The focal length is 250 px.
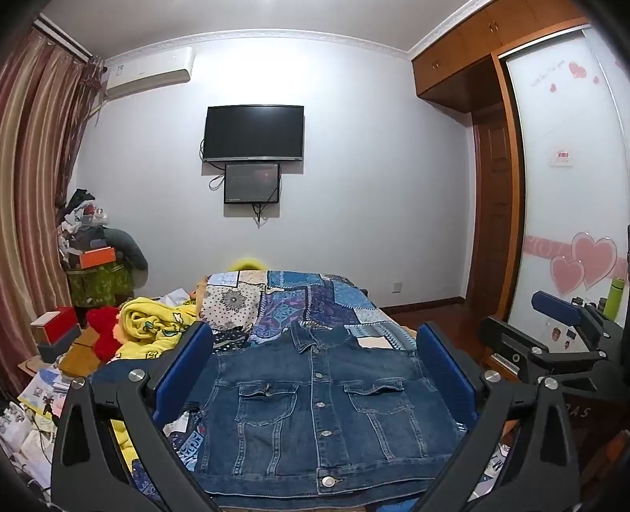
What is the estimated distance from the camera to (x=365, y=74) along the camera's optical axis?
5.482 ft

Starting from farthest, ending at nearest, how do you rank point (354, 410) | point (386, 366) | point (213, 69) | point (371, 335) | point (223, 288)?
point (213, 69) > point (223, 288) > point (371, 335) > point (386, 366) > point (354, 410)

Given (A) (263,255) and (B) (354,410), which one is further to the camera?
(A) (263,255)

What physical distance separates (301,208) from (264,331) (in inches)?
47.01

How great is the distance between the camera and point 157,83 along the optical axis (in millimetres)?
1313

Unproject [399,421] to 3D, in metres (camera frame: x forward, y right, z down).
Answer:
(0.312, 0.138, 0.269)

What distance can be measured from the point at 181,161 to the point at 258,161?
607 millimetres

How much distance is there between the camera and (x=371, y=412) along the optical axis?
1.163 feet

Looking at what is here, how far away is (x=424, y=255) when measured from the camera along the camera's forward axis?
6.877ft

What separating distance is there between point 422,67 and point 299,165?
153.4 cm

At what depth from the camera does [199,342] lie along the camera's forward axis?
9.8cm

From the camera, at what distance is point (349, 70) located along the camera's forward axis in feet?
5.371

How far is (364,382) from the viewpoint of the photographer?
1.586 feet

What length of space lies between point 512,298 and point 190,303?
1640 millimetres

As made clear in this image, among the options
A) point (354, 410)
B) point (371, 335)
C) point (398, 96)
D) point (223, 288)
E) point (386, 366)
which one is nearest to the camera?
point (354, 410)

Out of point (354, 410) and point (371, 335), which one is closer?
point (354, 410)

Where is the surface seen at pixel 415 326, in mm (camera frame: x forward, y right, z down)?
(1872, 848, 595)

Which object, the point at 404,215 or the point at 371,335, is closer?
the point at 371,335

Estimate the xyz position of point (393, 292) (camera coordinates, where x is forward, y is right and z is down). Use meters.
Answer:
(2.106, 0.711, 0.328)

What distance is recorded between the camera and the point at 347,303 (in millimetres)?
1031

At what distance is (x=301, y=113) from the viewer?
158.2cm

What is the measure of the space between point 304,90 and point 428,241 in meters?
1.684

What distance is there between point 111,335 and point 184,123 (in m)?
1.630
